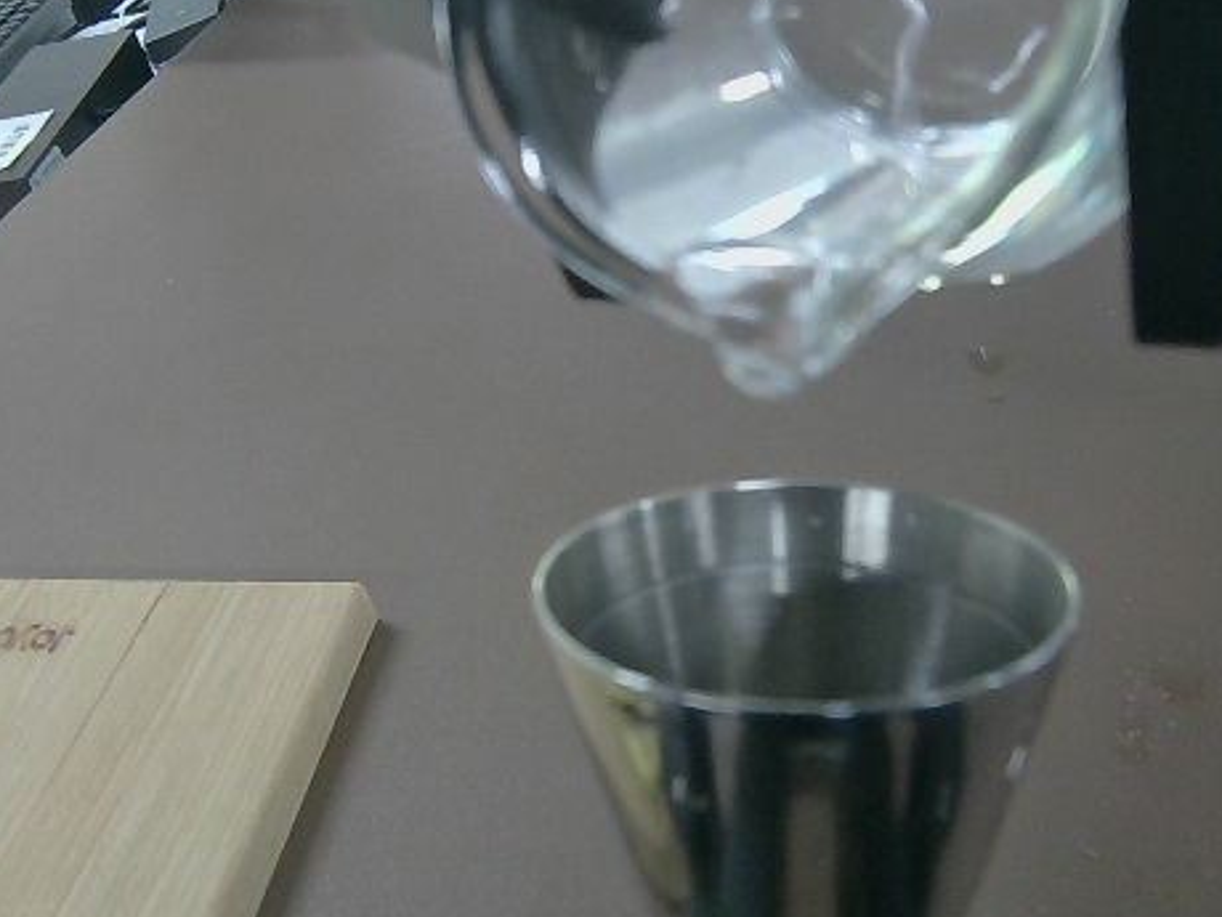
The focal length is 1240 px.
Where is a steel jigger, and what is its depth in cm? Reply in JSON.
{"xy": [811, 679], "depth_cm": 12.5}
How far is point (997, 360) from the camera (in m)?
0.425
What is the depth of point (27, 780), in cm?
32.4
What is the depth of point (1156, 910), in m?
0.271
